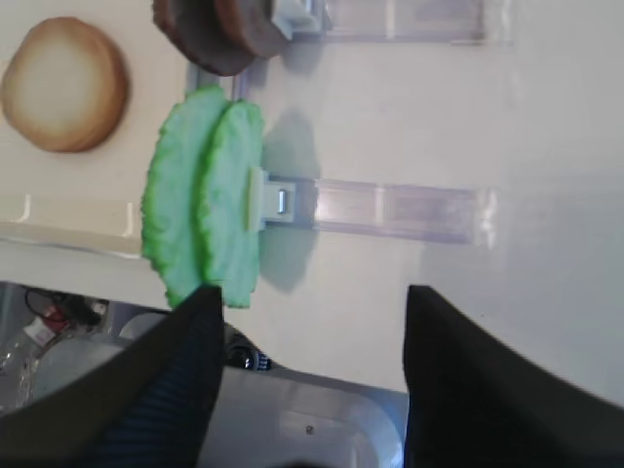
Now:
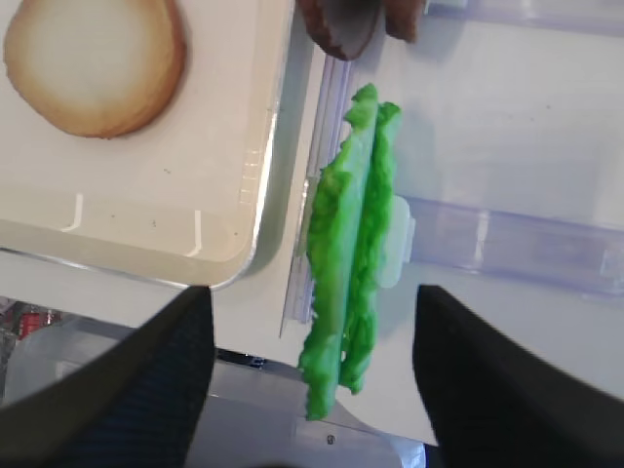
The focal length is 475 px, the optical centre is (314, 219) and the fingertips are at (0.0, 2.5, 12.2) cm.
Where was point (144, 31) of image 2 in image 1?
[95, 72]
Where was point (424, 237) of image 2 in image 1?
[307, 207]
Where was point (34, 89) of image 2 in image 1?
[21, 119]
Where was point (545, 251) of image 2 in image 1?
[399, 210]
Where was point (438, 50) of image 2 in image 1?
[308, 66]
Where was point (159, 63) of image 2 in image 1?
[104, 93]
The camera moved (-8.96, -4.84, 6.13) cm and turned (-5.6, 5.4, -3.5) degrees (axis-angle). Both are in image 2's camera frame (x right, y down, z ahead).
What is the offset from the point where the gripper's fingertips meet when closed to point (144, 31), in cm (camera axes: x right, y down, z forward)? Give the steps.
In image 1: (95, 72)
Lens distortion: small
Corrected for the turn = (95, 72) rotated by (5.6, -5.4, 3.5) degrees = (40, -6)
Shift in x = 40 - 144 = -104 px
Pixels from centre = 40 - 314 = -274 px
Depth = (focal length · move right - pixels from centre · move ahead) / shift = (475 · (-8.96) - (-274) · 6.13) / (-104) = (-4256 - (-1679.62)) / (-104) = -2576.38 / (-104) = 24.8 cm
Right of the camera = (x - centre x) · depth / focal length = (144 - 314) · 24.8 / 475 = -8.9 cm
Down from the camera = (y - centre y) · depth / focal length = (31 - 219) · 24.8 / 475 = -9.8 cm
Offset = (right, down, depth) - fingertips = (-8.9, -9.8, 24.8) - (0.0, 2.5, 12.2) = (-8.9, -12.3, 12.6) cm
Between the fingers? no
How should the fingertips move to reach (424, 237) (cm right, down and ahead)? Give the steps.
In image 1: (307, 207)
Lens distortion: small
Corrected for the turn = (307, 207) rotated by (5.6, -5.4, 3.5) degrees = (264, 158)
Shift in x = 264 - 424 = -160 px
Pixels from centre = 264 - 314 = -50 px
Depth = (focal length · move right - pixels from centre · move ahead) / shift = (475 · (-8.96) - (-50) · 6.13) / (-160) = (-4256 - (-306.5)) / (-160) = -3949.5 / (-160) = 24.7 cm
Right of the camera = (x - centre x) · depth / focal length = (424 - 314) · 24.7 / 475 = 5.7 cm
Down from the camera = (y - centre y) · depth / focal length = (237 - 219) · 24.7 / 475 = 0.9 cm
Offset = (right, down, depth) - fingertips = (5.7, 0.9, 24.7) - (0.0, 2.5, 12.2) = (5.7, -1.6, 12.5) cm
Between the fingers? no
